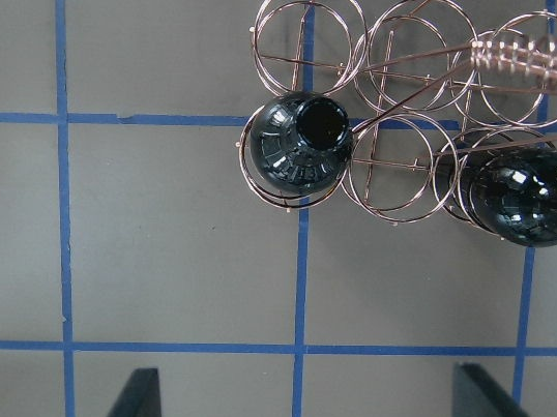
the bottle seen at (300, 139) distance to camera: 230mm
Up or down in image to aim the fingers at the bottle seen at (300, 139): up
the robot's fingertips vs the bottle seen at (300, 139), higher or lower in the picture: lower
